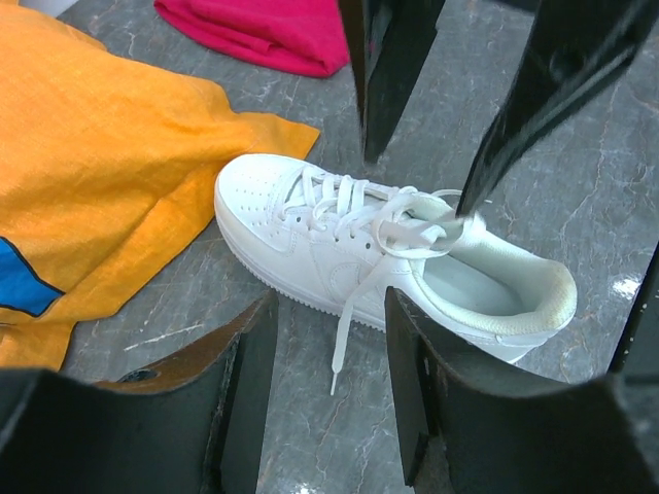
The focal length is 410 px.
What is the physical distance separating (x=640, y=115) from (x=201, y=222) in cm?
44.5

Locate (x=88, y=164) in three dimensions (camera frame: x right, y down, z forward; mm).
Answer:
(-173, -59, 280)

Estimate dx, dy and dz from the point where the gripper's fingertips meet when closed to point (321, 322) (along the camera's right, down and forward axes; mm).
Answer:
(-10, 43, 184)

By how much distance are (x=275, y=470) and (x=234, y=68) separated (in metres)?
0.40

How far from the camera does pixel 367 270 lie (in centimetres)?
25.7

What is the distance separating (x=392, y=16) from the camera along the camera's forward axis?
0.14m

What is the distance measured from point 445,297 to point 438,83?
248 millimetres

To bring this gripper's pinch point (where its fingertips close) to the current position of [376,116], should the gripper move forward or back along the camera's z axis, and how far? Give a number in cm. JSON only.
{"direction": "forward", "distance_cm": 1.9}

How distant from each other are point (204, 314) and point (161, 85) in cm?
19.2

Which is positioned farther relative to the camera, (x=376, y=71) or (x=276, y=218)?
(x=276, y=218)

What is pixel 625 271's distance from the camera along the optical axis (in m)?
0.34

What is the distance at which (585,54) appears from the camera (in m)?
0.10

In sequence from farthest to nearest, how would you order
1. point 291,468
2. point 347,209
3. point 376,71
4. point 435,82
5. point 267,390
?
point 435,82 → point 291,468 → point 347,209 → point 376,71 → point 267,390

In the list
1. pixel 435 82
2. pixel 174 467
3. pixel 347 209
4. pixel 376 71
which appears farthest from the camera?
pixel 435 82

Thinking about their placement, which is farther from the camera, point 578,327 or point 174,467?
point 578,327

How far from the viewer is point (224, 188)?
1.080ft

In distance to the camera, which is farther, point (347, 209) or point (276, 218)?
point (276, 218)

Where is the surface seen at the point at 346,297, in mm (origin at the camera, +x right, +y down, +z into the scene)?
(8, 35, 289)

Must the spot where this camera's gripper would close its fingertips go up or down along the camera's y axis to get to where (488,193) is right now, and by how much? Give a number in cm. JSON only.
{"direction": "up", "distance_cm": 4.0}

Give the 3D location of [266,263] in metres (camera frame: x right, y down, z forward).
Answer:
(-0.055, 0.012, 0.321)

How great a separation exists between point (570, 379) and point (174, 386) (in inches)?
13.01

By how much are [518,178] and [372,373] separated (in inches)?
8.95

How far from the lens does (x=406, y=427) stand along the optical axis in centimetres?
10.7

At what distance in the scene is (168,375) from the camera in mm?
73

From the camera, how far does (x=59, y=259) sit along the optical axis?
0.28 m

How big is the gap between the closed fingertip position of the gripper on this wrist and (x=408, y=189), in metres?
0.13

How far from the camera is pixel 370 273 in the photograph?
0.834 feet
